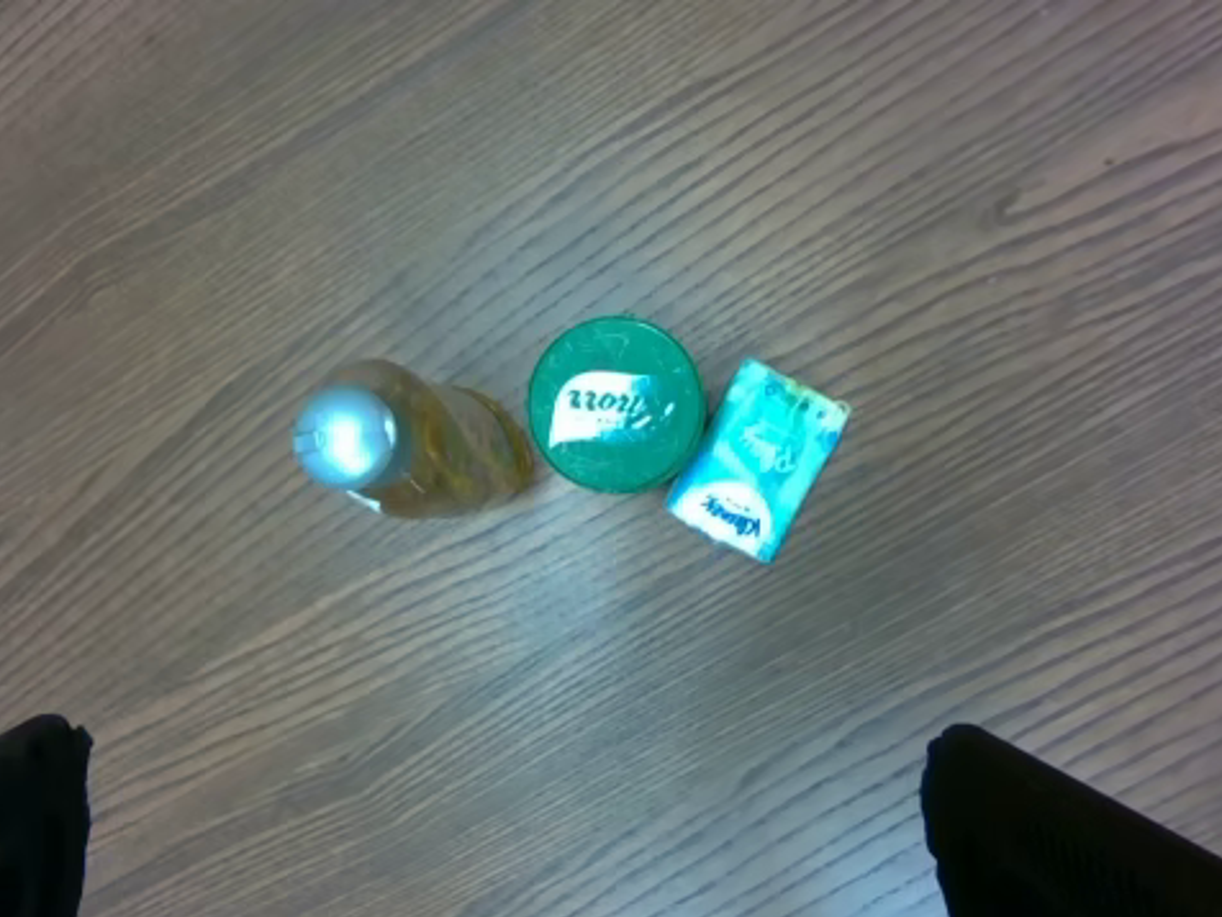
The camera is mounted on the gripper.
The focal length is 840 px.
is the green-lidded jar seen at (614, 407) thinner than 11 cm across yes
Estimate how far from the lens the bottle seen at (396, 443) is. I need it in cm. about 23.7 cm
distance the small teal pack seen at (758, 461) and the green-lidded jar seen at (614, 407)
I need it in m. about 0.084 m
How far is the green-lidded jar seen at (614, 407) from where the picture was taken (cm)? about 29.7 cm
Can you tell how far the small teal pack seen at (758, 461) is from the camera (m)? about 0.346 m
